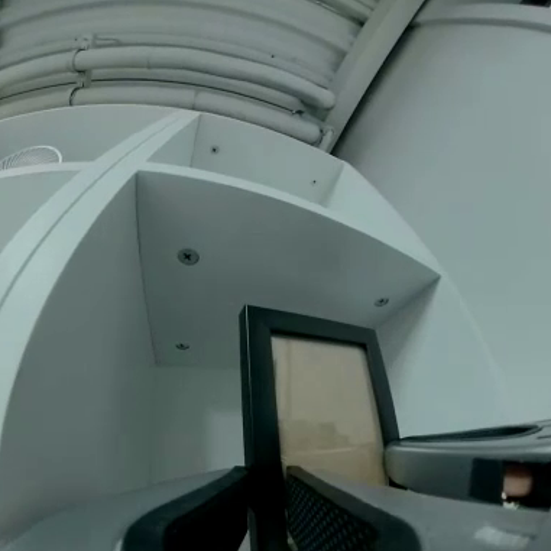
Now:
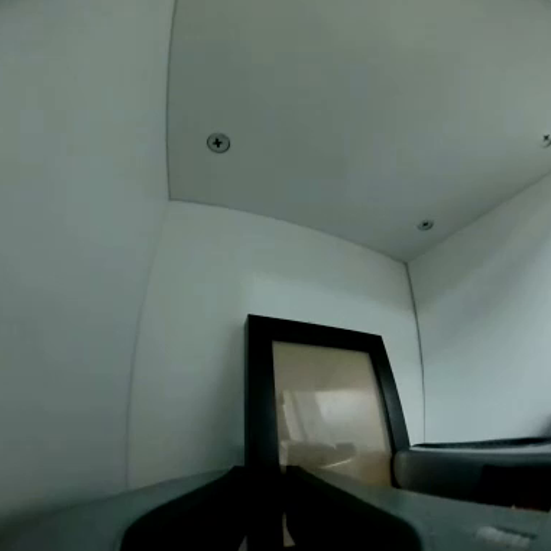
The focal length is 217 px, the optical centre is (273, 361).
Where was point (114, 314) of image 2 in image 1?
[145, 451]
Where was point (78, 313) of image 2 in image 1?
[139, 461]
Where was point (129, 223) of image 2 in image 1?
[146, 407]
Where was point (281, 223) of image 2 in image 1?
[226, 371]
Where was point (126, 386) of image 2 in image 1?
[149, 481]
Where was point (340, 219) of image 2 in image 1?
hidden
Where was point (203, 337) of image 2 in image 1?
[187, 451]
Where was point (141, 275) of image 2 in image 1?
[150, 421]
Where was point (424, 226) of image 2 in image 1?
hidden
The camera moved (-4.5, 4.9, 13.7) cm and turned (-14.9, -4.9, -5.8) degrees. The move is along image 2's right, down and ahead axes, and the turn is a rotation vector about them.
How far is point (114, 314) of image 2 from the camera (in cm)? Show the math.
Match in image 1: (145, 451)
Lens distortion: too large to triangulate
Depth ≈ 9.2 cm
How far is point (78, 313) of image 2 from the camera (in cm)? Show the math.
Match in image 1: (139, 461)
Lens distortion: too large to triangulate
Depth ≈ 6.0 cm
